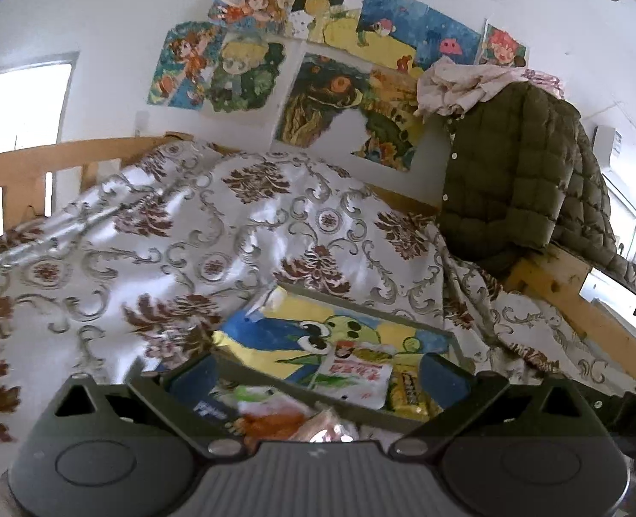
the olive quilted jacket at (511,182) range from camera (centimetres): 74.5
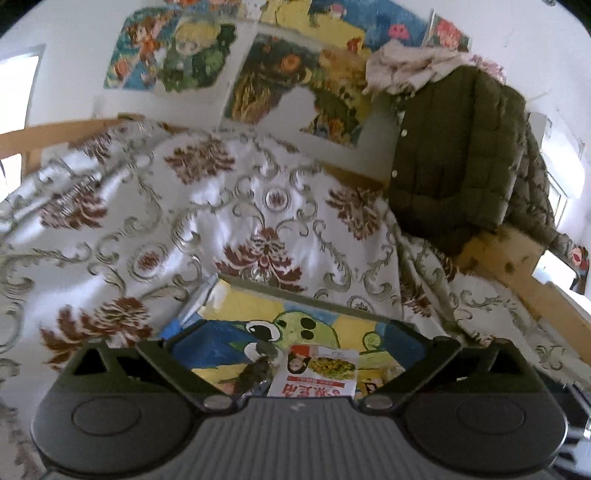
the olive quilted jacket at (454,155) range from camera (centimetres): 64.5
